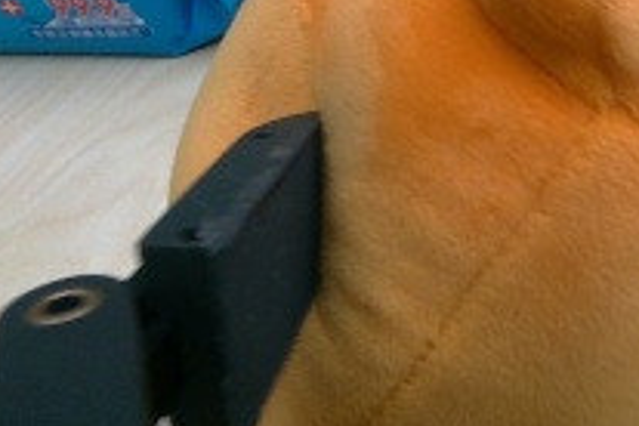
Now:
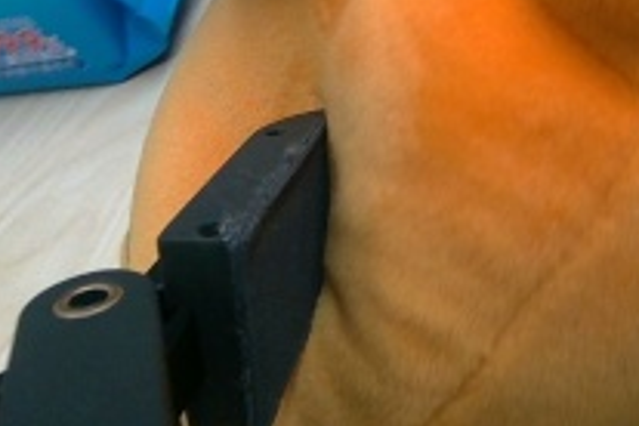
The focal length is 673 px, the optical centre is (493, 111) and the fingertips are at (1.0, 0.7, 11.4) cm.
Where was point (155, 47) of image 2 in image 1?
[216, 27]
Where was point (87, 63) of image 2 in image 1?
[152, 33]
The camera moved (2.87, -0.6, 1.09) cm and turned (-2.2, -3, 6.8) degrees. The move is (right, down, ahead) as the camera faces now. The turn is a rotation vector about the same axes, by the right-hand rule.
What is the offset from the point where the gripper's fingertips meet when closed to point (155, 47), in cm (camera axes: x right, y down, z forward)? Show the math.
In image 1: (216, 27)
Lens distortion: small
Without the rotation = (216, 27) rotated by (2.2, 3, -6.8) degrees = (246, 34)
Shift in x = 246 - 155 = 91 px
Pixels from centre = 246 - 493 = -247 px
Depth = (focal length * move right - pixels from centre * move ahead) / shift = (673 * 2.87 - (-247) * 1.09) / 91 = (1931.51 - (-269.23)) / 91 = 2200.74 / 91 = 24.2 cm
Right of the camera = (x - centre x) * depth / focal length = (155 - 493) * 24.2 / 673 = -12.2 cm
Down from the camera = (y - centre y) * depth / focal length = (47 - 111) * 24.2 / 673 = -2.3 cm
Offset = (right, down, depth) - fingertips = (-12.2, -2.3, 24.2) - (1.0, 0.7, 11.4) = (-13.2, -3.0, 12.8) cm
Between the fingers? no
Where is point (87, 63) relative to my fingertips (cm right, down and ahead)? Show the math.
In image 1: (152, 33)
Lens distortion: small
Without the rotation = (152, 33) rotated by (2.2, 3, -6.8) degrees = (186, 47)
Shift in x = 186 - 87 = 99 px
Pixels from centre = 186 - 493 = -307 px
Depth = (focal length * move right - pixels from centre * move ahead) / shift = (673 * 2.87 - (-307) * 1.09) / 99 = (1931.51 - (-334.63)) / 99 = 2266.14 / 99 = 22.9 cm
Right of the camera ~ -14.0 cm
Down from the camera ~ -1.7 cm
Offset = (right, down, depth) - fingertips = (-14.0, -1.7, 22.9) - (1.0, 0.7, 11.4) = (-15.0, -2.4, 11.5) cm
Between the fingers? no
